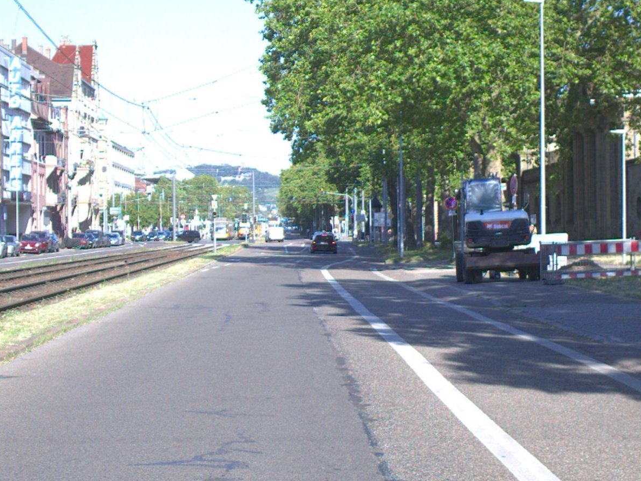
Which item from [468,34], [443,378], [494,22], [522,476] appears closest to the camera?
[522,476]

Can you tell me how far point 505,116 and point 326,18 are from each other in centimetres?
772

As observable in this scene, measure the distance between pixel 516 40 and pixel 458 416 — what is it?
161 ft

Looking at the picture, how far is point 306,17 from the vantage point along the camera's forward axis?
68873 millimetres

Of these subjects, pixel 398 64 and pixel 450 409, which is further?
pixel 398 64

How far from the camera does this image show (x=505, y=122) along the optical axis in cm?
6217

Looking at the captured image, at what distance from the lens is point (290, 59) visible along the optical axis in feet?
232

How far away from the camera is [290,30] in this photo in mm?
67641

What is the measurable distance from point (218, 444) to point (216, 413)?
2294mm

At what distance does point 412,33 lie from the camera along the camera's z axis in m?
62.4

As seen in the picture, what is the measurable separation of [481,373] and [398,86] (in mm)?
42701

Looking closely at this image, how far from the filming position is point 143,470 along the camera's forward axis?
1158cm

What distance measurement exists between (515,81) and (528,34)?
1.69m

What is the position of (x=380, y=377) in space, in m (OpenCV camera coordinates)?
(0.61, 1.39, 18.98)

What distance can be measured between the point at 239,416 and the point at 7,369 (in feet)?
16.7

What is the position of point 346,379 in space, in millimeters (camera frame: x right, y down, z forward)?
(258, 1399, 18811)

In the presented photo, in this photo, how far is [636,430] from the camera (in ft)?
47.5

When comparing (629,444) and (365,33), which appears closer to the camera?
(629,444)

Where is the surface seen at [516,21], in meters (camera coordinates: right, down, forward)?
(6.38, -7.07, 60.45)

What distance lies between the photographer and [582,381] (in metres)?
19.2

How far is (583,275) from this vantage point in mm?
47535

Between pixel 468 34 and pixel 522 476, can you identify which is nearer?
pixel 522 476

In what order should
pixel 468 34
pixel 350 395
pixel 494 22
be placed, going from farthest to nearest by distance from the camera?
pixel 494 22
pixel 468 34
pixel 350 395
